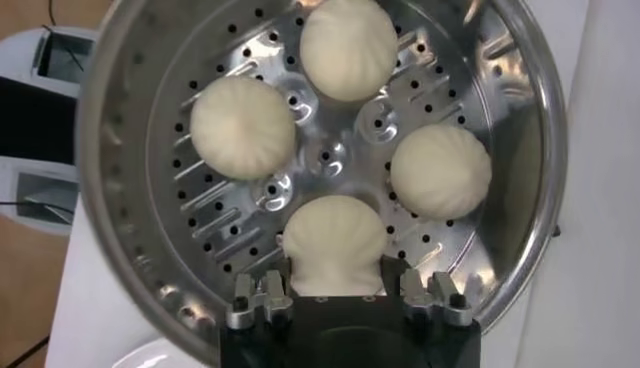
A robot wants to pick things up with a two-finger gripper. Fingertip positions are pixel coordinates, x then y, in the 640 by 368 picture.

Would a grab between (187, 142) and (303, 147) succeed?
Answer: Yes

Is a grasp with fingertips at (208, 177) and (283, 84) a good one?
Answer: Yes

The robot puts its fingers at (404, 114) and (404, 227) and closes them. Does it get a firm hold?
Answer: No

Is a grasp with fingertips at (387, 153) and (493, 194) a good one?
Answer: No

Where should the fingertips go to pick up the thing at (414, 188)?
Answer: [[428, 227], [446, 117]]

